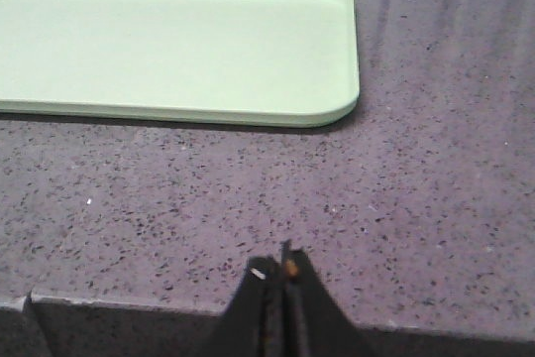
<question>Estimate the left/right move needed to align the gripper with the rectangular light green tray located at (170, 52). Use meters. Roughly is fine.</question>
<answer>0.08 metres left to line up with the rectangular light green tray.</answer>
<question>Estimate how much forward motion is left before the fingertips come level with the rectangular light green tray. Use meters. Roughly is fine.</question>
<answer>Still 0.28 metres.</answer>
